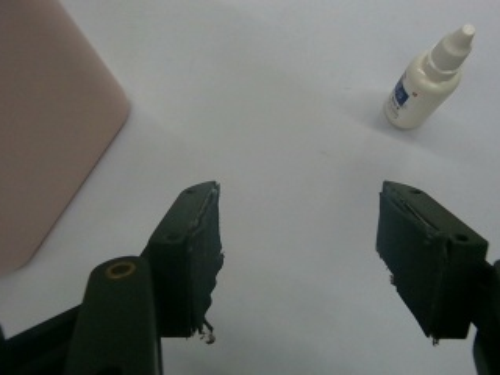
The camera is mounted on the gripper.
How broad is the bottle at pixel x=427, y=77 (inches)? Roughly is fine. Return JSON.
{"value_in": 1}
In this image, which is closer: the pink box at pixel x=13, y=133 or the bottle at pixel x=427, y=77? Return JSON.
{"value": "pink box"}
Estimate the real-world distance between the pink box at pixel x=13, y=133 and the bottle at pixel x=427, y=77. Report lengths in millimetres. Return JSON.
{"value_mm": 221}
